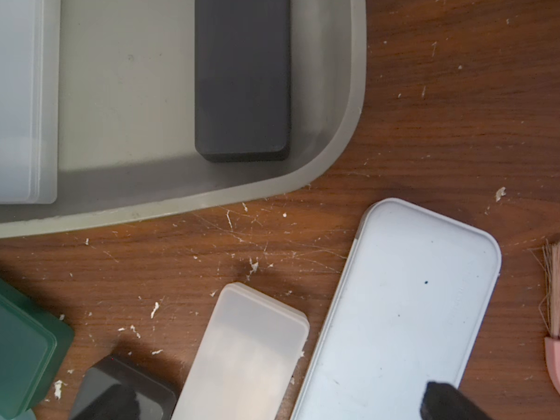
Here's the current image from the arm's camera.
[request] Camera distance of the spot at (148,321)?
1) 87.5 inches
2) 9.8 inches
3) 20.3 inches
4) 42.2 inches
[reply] 2
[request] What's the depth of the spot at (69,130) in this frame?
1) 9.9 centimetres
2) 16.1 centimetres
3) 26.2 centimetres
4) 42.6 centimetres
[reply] 3
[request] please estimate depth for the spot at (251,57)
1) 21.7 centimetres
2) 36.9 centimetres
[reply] 1
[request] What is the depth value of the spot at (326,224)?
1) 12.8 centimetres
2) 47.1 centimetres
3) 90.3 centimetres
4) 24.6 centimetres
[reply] 4
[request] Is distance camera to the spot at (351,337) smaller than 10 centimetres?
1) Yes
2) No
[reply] 2
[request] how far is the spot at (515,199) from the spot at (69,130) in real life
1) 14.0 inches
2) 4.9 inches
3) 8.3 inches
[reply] 1
